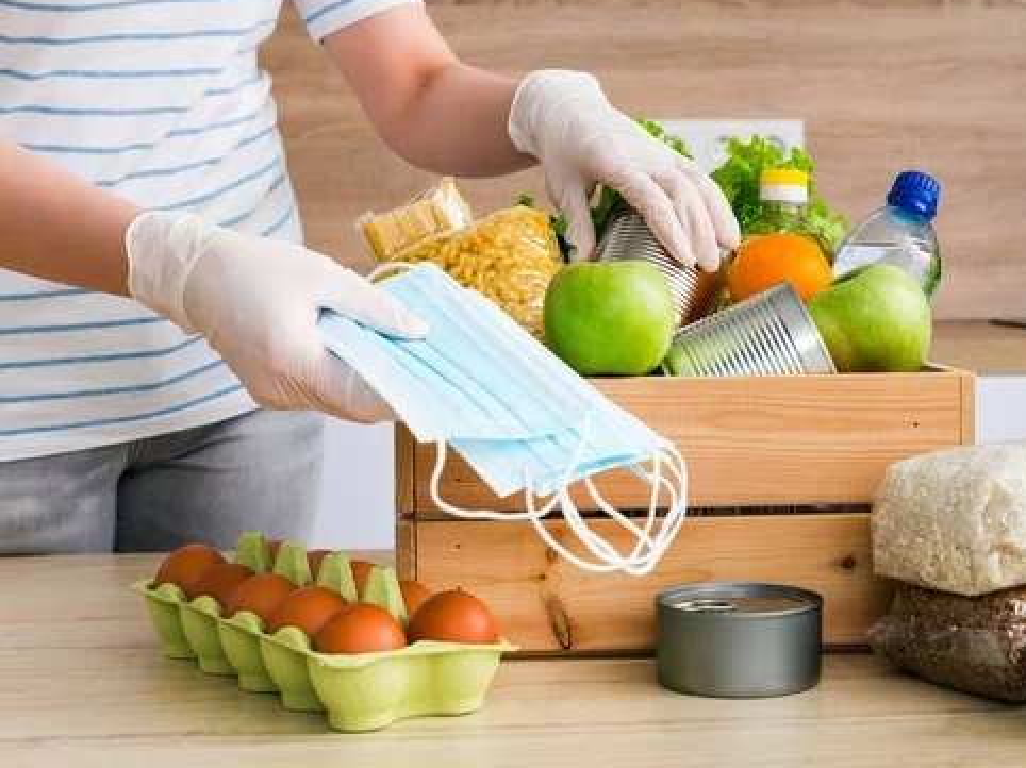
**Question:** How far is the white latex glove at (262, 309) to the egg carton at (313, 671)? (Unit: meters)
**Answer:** 0.22

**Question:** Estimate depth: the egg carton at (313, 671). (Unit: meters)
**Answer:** 1.12

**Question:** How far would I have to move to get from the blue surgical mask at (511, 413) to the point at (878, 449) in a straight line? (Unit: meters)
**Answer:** 0.23

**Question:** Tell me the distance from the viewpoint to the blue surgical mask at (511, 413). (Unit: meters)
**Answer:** 1.14

